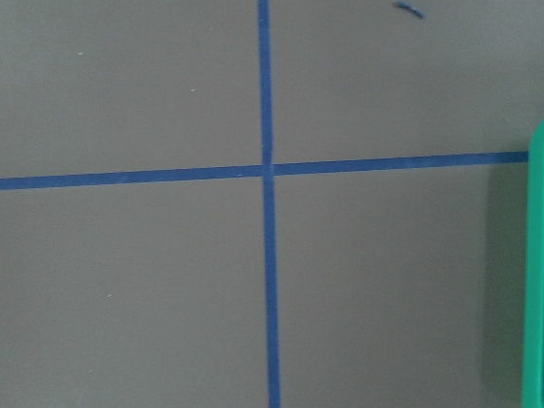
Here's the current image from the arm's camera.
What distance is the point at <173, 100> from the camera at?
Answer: 0.386 m
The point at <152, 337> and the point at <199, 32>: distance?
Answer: 0.265 m
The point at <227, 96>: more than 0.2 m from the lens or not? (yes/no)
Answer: yes
